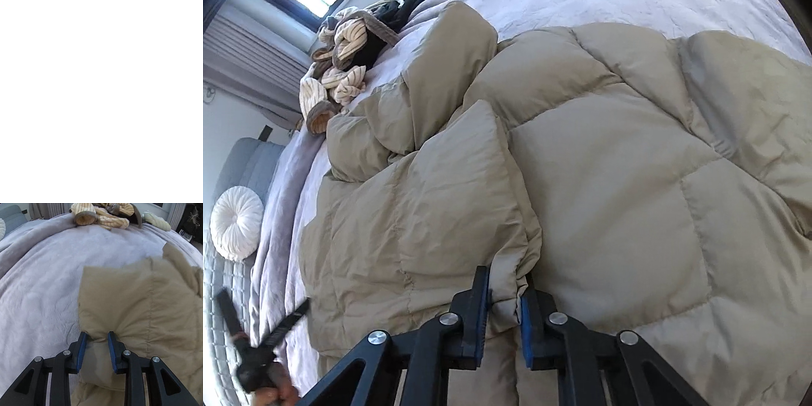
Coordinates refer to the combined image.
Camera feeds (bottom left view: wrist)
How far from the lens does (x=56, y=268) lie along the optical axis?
0.195 metres

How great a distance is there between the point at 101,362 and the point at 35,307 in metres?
0.145

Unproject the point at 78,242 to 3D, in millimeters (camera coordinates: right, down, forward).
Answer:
(-72, -199, 257)

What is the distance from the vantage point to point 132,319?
0.103 metres

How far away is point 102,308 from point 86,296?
0.025 m

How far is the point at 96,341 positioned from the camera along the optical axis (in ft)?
0.332

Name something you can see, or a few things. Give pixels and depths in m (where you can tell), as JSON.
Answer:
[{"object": "beige quilted puffer jacket", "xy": [151, 304], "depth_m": 0.102}, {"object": "lavender blanket", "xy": [33, 296], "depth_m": 0.157}, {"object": "cream pillow", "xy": [157, 220]}]

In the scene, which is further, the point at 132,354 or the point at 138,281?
the point at 138,281

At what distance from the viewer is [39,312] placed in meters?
0.141

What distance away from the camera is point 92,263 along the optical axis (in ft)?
0.658

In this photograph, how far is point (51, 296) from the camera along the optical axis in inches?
6.14

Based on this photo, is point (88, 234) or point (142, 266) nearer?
point (142, 266)

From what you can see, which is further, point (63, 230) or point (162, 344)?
point (63, 230)

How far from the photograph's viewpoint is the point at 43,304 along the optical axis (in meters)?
0.148

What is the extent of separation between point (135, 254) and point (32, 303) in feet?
0.905

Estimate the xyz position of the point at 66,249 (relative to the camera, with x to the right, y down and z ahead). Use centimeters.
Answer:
(-10.0, -16.2, 23.5)

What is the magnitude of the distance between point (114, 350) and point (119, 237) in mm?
357

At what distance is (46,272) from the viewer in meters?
0.189
